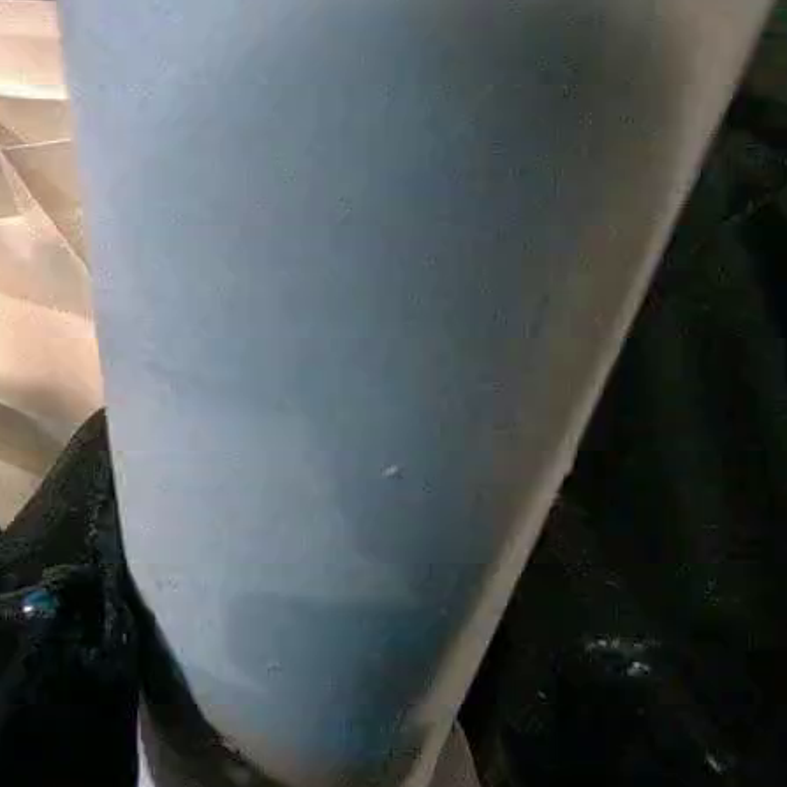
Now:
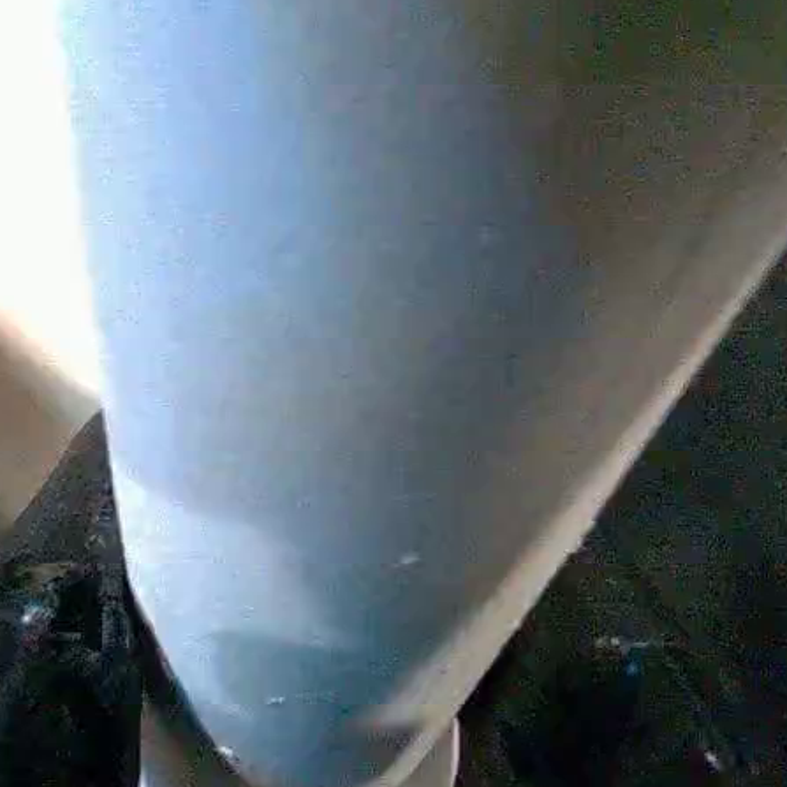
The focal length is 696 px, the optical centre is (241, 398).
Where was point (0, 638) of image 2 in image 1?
on the gripper
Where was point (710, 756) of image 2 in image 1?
on the gripper
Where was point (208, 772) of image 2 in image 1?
on the gripper
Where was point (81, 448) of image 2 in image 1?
on the gripper
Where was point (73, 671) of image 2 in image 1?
on the gripper
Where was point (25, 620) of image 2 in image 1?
on the gripper
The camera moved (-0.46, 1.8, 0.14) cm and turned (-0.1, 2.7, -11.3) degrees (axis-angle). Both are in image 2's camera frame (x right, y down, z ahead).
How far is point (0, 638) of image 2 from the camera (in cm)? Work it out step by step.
Same point in image 1: it moves with the camera, so can't triangulate
Depth by eye ≈ 6.4 cm
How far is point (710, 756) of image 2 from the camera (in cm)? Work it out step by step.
Same point in image 1: it moves with the camera, so can't triangulate
Depth by eye ≈ 5.7 cm
